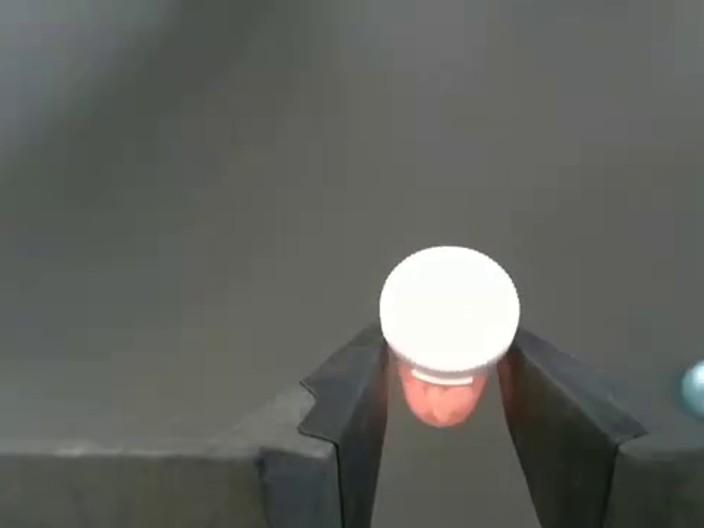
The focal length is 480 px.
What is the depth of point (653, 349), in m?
0.228
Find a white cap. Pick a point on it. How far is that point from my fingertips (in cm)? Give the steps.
Where the fingertips would meet: pixel (440, 351), depth ≈ 11.0 cm
White cap: pixel (449, 302), depth ≈ 9.0 cm
Forward = object depth - fingertip depth = 9.0 - 11.0 = -2.0 cm
Right of the fingertips ≈ 0.0 cm
Down from the fingertips ≈ -1.3 cm
Distance = √(forward² + right² + down²) = √((-2.0)² + 0.0² + (-1.3)²) = 2.4 cm
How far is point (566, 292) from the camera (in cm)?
24.1
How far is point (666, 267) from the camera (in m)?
0.247
